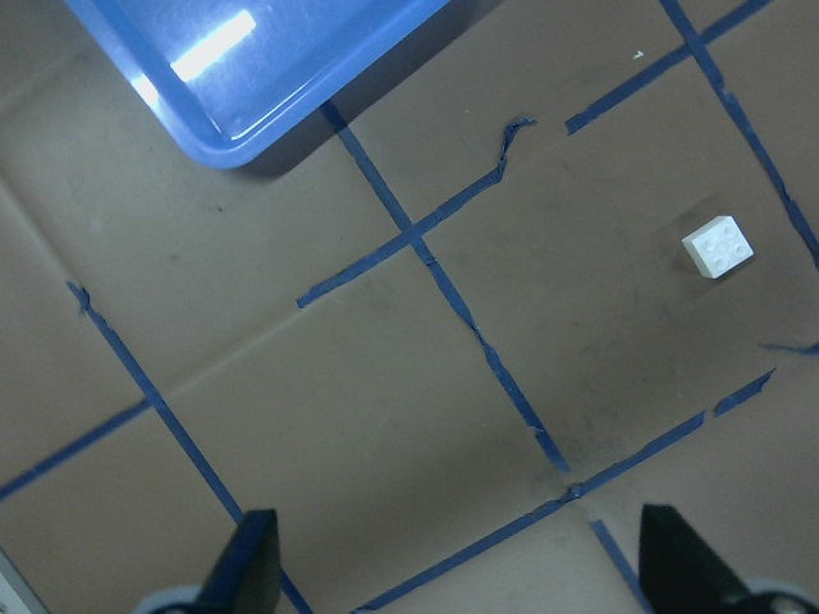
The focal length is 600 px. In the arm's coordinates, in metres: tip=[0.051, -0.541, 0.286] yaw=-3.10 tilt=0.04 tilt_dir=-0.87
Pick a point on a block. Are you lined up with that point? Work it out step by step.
Block: pixel (718, 246)
Going straight down, the gripper lands at: (439, 352)
Error right in the picture ≈ 0.193 m
Error up in the picture ≈ 0.075 m
Picture right, in the arm's axes = (cos(yaw), sin(yaw)) = (cos(-3.10), sin(-3.10)) = (-0.999, -0.042)
Picture up, in the arm's axes = (-sin(yaw), cos(yaw)) = (0.042, -0.999)
Move = error right × picture right + error up × picture up = 0.193 × (-0.999, -0.042) + 0.075 × (0.042, -0.999) = (-0.190, -0.083) m
Target = tip + move = (0.051, -0.541) + (-0.190, -0.083) = (-0.139, -0.624) m
Length of the move = √((-0.190)² + (-0.083)²) = 0.207 m
Lined up (within 0.02 m)? 0.207 ≥ 0.02, so no
